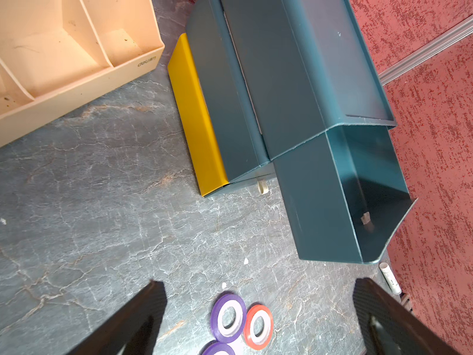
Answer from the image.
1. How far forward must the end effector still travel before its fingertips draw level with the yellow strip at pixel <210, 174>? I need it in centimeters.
17.4 centimeters
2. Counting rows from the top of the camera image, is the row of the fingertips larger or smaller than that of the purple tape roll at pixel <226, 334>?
Smaller
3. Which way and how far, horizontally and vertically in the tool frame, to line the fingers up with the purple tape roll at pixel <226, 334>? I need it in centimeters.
4.5 centimeters to the left / 20.7 centimeters down
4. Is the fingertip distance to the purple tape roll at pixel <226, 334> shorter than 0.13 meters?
No
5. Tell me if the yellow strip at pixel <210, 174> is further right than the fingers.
No
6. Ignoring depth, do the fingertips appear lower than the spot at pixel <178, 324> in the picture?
No
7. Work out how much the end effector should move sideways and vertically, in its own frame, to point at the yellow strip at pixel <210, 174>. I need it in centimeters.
6.5 centimeters to the left / 2.9 centimeters down
